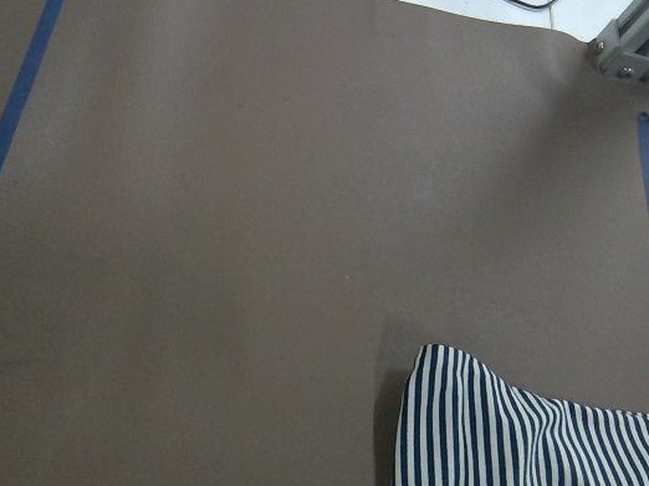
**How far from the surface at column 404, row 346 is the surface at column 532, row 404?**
~7.2 cm

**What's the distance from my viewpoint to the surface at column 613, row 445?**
~30.7 cm

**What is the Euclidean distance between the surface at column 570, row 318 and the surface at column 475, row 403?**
~8.7 cm

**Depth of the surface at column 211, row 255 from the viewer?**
~30.6 cm

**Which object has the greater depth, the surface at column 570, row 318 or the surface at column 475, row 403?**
the surface at column 570, row 318

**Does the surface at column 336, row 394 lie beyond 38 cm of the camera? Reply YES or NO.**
NO

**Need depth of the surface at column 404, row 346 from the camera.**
~30.9 cm

